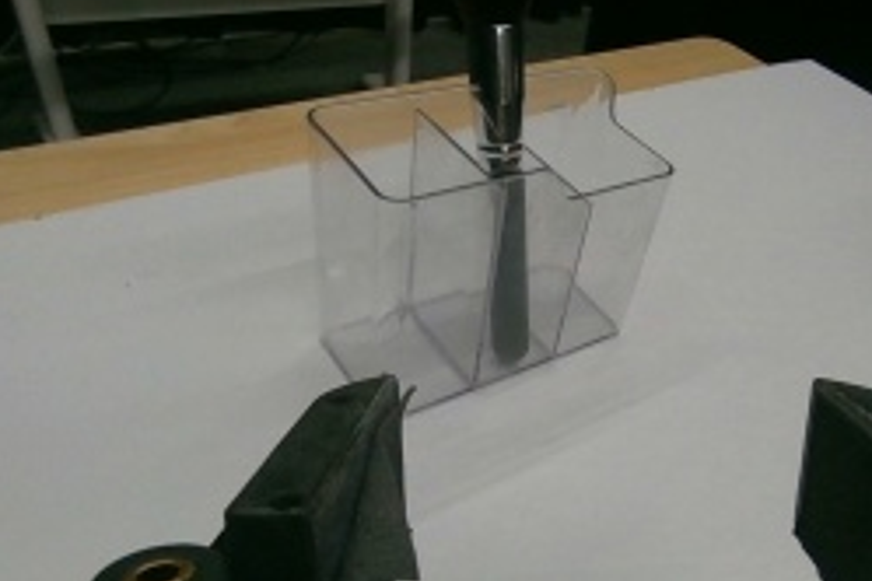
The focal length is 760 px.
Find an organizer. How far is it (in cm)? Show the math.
Position in the image: (464, 299)
Edge pixels: (319, 262), (656, 216)
Apparent span = √((656 - 319)² + (262 - 216)²) = 340 px
Real span ≈ 13.2 cm
Depth = focal length · real span / apparent span = 760 · 13.2 / 340 = 29.5 cm
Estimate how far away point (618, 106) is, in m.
0.53
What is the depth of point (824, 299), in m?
0.41
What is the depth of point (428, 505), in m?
0.28
